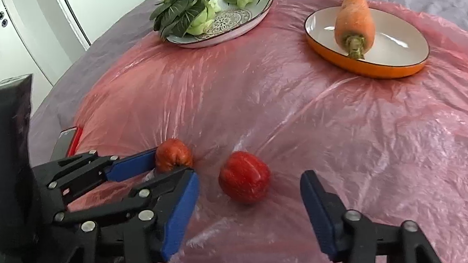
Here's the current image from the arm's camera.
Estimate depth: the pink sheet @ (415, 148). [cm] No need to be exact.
12 centimeters
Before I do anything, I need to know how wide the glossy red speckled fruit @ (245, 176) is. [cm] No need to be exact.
3 centimeters
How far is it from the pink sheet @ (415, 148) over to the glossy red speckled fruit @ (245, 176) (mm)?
129 millimeters
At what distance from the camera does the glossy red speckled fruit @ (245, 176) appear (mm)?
130 millimeters
